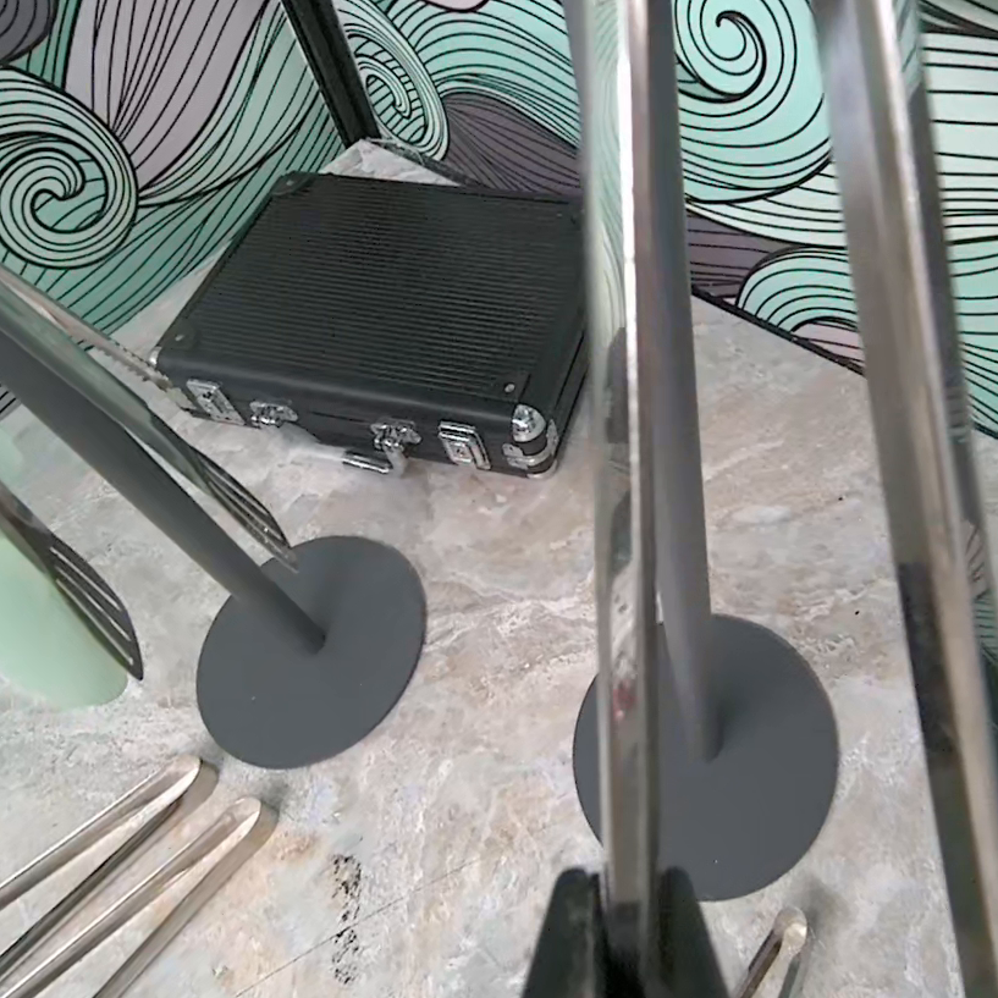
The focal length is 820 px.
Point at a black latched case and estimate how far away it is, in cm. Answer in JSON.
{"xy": [386, 319], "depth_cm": 58.1}
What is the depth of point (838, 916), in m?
0.396
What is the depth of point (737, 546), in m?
0.519
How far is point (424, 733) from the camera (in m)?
0.465
